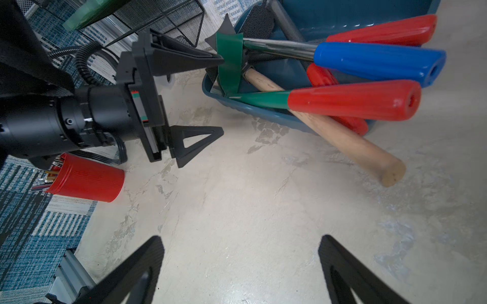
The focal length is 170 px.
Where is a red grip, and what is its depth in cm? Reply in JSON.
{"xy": [383, 100], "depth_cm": 11.8}
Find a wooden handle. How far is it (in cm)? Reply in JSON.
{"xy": [374, 159], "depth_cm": 13.5}
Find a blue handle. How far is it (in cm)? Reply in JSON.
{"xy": [374, 61], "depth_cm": 15.0}
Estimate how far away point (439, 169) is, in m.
0.204
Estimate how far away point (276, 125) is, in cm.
34.6
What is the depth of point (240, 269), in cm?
27.9
